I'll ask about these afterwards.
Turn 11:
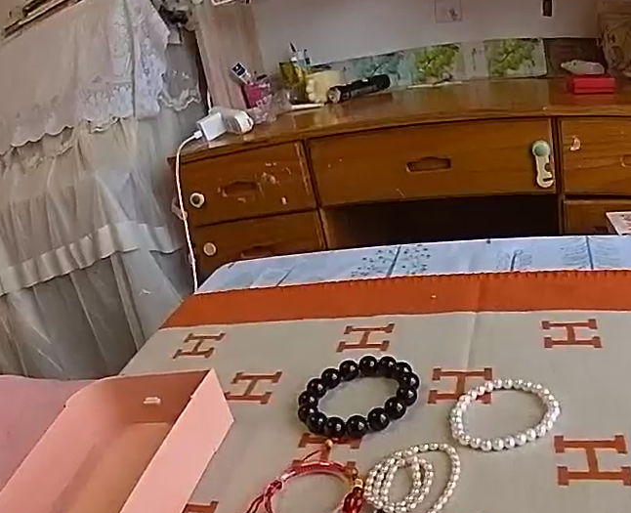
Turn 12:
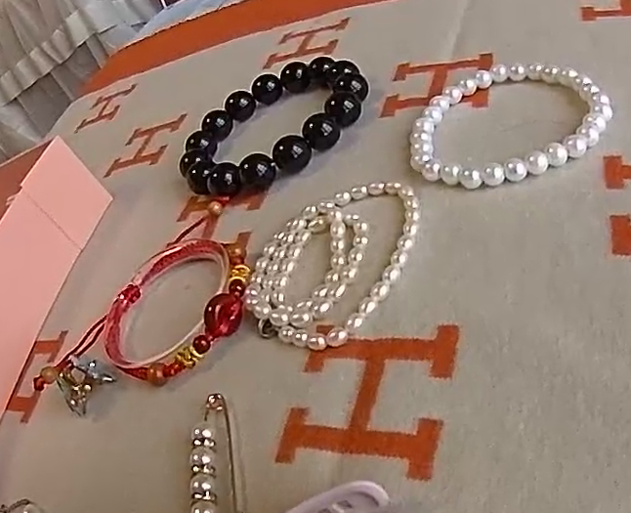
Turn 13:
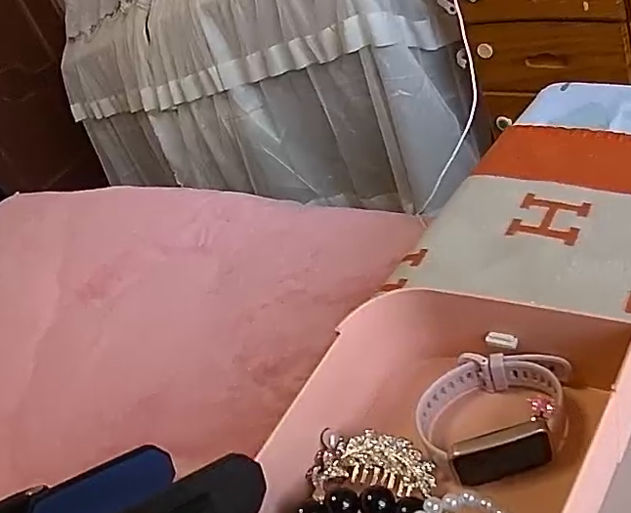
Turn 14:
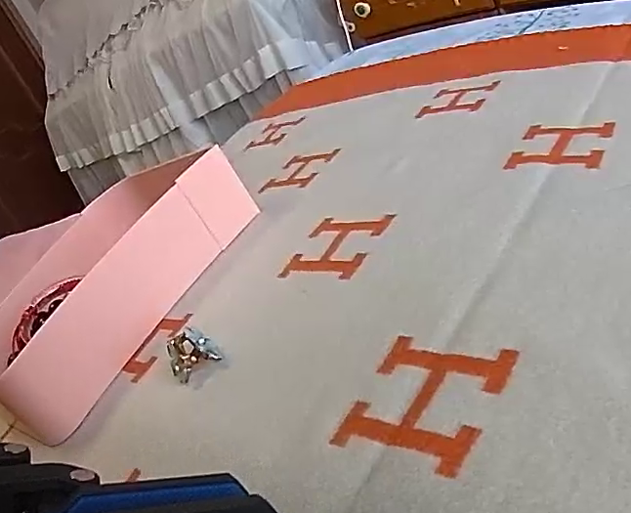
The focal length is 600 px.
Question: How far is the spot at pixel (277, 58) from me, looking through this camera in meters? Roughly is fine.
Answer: 1.3

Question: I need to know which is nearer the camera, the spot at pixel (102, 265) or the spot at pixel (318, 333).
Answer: spot at pixel (318, 333)

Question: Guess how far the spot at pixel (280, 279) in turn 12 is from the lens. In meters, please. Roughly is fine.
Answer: 0.2

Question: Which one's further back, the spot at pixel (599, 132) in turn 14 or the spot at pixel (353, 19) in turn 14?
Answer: spot at pixel (353, 19) in turn 14

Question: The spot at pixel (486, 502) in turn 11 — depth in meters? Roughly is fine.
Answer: 0.3

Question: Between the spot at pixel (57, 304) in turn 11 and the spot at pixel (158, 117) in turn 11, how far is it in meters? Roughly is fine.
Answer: 0.6

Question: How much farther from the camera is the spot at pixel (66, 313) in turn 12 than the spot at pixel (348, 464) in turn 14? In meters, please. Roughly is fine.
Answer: 0.1

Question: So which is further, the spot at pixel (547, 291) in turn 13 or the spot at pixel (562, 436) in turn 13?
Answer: spot at pixel (547, 291) in turn 13

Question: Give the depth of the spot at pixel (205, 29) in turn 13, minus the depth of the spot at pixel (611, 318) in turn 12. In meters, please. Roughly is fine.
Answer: 1.3

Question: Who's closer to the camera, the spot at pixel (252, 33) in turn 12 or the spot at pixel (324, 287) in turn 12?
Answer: spot at pixel (324, 287) in turn 12

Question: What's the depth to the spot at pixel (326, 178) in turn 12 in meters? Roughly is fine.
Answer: 0.2

